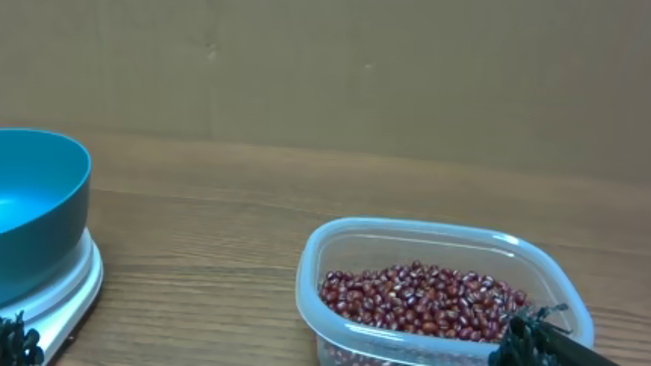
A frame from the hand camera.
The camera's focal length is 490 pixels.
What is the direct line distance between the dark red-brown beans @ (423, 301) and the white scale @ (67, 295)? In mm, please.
Roughly 231 millimetres
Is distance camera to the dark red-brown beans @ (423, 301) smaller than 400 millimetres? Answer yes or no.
Yes
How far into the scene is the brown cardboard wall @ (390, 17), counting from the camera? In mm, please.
Roughly 554 millimetres
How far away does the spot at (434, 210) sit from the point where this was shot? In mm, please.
Roughly 514 millimetres
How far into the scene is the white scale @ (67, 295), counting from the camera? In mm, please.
Roughly 311 millimetres
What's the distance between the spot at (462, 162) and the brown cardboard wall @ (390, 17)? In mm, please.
Roughly 198 millimetres
